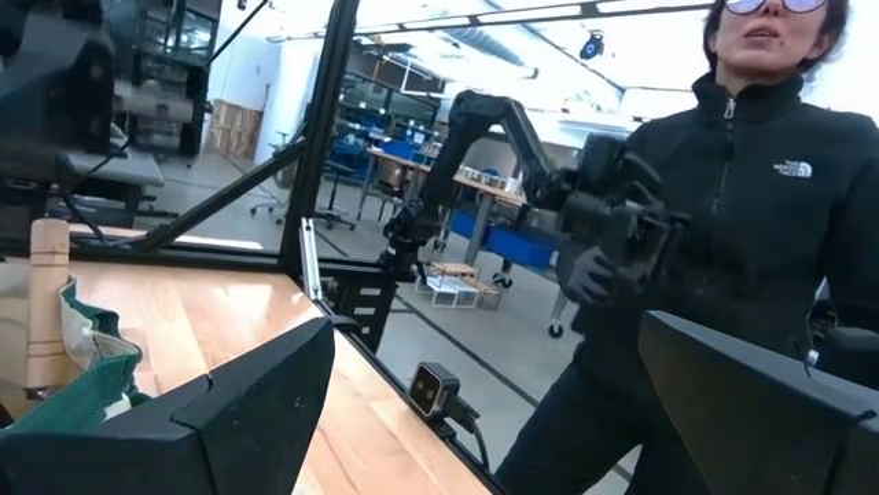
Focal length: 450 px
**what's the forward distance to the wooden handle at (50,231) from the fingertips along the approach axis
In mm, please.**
The wooden handle at (50,231): 124mm.

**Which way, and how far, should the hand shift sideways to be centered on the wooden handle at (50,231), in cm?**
About 21.7cm left.

